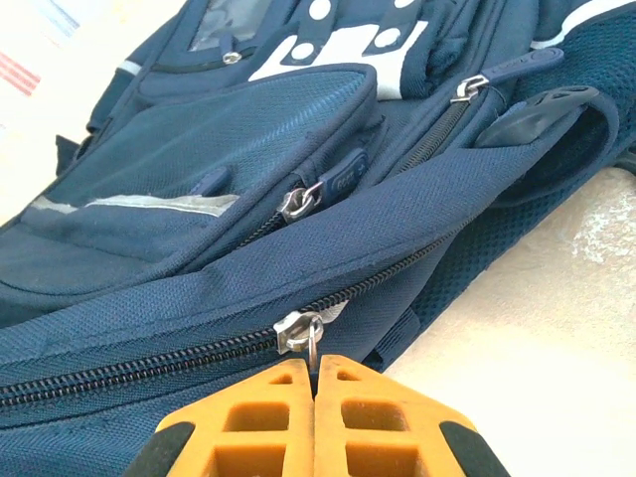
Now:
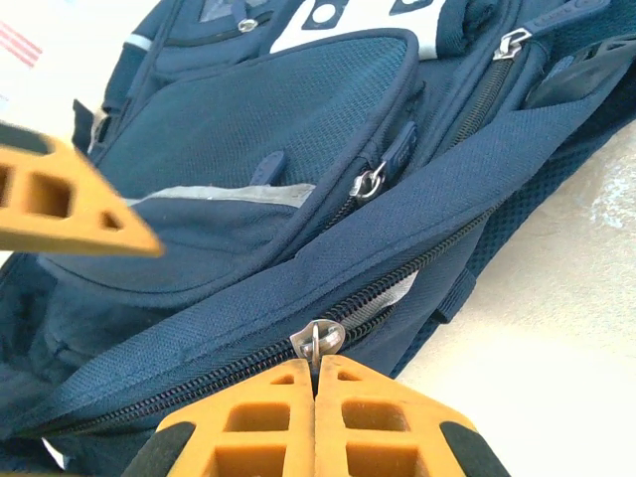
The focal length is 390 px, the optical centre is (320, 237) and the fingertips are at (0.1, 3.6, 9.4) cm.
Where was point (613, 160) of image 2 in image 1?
[593, 195]
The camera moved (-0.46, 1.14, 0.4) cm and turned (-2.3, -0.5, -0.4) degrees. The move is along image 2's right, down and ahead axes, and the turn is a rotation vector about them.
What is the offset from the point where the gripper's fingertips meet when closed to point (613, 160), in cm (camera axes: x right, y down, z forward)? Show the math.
Match in image 1: (593, 195)
Lens distortion: small
With the camera's turn undone = (593, 195) rotated by (2.3, 0.5, 0.4) degrees = (600, 181)
Parallax in y = 181 − 160 = 21 px
Pixels from centre = 181 − 237 = -56 px
Depth = (focal length × move down − pixels from centre × move ahead) / parallax = (390 × 1.14 − (-56) × 0.4) / 21 = (444.6 − (-22.4)) / 21 = 467 / 21 = 22.2 cm
Right of the camera ≈ 17.0 cm
Down from the camera ≈ -4.5 cm
From the fingertips = (right, down, depth) − fingertips = (17.0, -4.5, 22.2) − (0.1, 3.6, 9.4) = (16.9, -8.1, 12.8) cm
Would closing now pinch that exact spot? no
